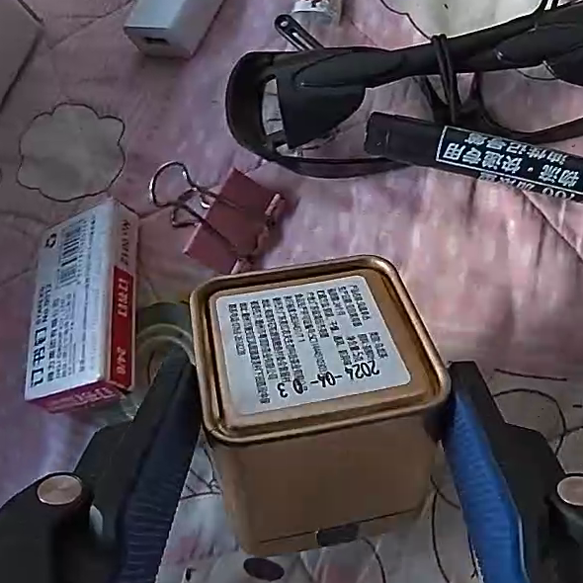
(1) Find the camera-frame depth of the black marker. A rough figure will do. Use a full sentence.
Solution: In camera coordinates, the black marker has a depth of 166 mm.
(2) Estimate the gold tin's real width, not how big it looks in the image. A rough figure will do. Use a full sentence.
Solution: The width across the gold tin works out to 45 mm.
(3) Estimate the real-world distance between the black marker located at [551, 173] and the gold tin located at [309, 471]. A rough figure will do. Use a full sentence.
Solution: A straight line from the black marker located at [551, 173] to the gold tin located at [309, 471] would be 108 mm long.
